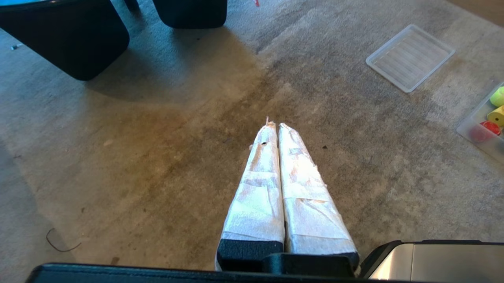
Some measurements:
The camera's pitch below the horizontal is 65 deg.
